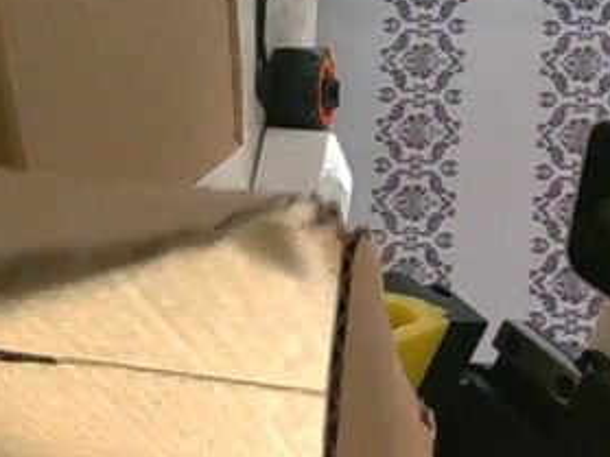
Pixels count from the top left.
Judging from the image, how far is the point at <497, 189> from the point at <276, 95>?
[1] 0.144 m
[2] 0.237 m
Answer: [2] 0.237 m
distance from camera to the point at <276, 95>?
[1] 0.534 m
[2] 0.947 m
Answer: [1] 0.534 m
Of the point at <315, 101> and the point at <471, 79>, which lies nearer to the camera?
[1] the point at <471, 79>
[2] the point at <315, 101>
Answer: [2] the point at <315, 101>
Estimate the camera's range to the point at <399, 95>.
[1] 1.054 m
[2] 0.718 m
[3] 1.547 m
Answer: [2] 0.718 m
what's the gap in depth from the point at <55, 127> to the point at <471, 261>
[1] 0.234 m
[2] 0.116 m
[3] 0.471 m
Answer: [3] 0.471 m
